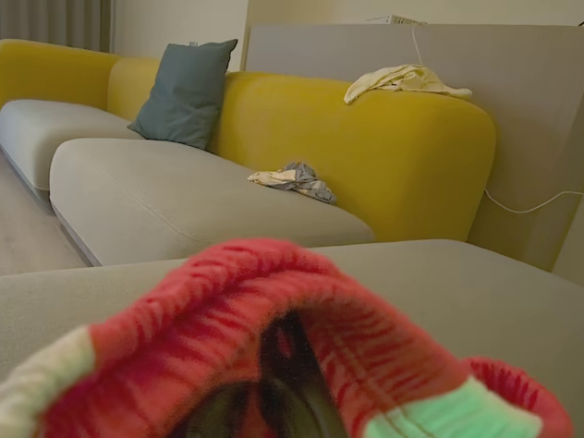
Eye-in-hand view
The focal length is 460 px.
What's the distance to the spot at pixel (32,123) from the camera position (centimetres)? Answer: Around 183.5 centimetres.
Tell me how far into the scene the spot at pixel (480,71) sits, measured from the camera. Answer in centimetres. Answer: It's roughly 131.6 centimetres from the lens.
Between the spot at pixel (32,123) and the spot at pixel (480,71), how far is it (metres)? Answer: Close to 1.678 metres.
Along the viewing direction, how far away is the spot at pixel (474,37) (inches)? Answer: 52.3 inches, roughly.
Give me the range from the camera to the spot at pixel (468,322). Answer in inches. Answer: Depth: 25.5 inches.
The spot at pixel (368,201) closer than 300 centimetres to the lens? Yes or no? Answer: Yes
